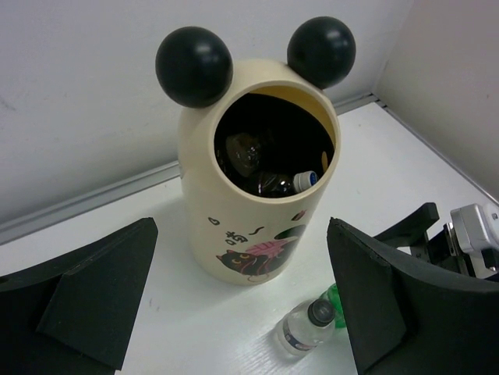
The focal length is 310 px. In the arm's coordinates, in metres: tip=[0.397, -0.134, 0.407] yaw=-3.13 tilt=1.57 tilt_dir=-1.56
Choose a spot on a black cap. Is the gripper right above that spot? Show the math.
Black cap: at (321, 310)
Spot straight below the gripper: (227, 371)
Error right in the picture ≈ 0.107 m
Error up in the picture ≈ 0.041 m
Picture right, in the arm's axes = (cos(yaw), sin(yaw)) = (cos(-3.13), sin(-3.13)) = (-1.000, -0.012)
Picture up, in the arm's axes = (-sin(yaw), cos(yaw)) = (0.012, -1.000)
Move = error right × picture right + error up × picture up = 0.107 × (-1.000, -0.012) + 0.041 × (0.012, -1.000) = (-0.107, -0.042) m
Goal = tip + move = (0.397, -0.134) + (-0.107, -0.042) = (0.290, -0.176) m
Length of the move = √((-0.107)² + (-0.042)²) = 0.115 m
Lined up (within 0.02 m)? 0.115 ≥ 0.02, so no
